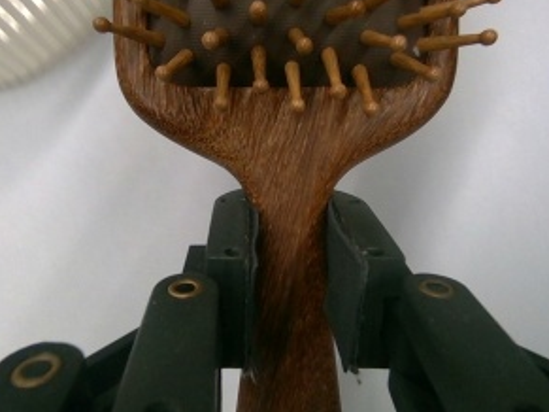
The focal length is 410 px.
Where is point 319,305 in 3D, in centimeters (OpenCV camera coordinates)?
(0.9, 2.1, 8.8)

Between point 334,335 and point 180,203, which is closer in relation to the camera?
point 334,335

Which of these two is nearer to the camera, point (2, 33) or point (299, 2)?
point (299, 2)

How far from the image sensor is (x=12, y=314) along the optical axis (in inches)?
7.06

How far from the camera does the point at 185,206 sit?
0.598ft

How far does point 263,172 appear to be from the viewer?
0.284ft

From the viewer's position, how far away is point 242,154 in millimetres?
86

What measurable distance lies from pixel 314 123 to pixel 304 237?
24mm

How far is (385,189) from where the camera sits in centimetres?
17.0

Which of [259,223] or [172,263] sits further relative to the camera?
[172,263]

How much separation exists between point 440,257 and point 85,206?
0.157 metres

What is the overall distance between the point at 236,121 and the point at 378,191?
0.100 m

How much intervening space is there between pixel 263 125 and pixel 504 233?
0.117m

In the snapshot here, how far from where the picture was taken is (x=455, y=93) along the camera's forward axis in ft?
0.582

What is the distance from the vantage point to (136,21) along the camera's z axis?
0.080 metres

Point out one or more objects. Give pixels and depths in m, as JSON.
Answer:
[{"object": "handle", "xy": [289, 286], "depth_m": 0.087}]

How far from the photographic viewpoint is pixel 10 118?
0.215 meters

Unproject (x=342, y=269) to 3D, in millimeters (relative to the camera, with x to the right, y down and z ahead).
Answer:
(13, 12, 80)
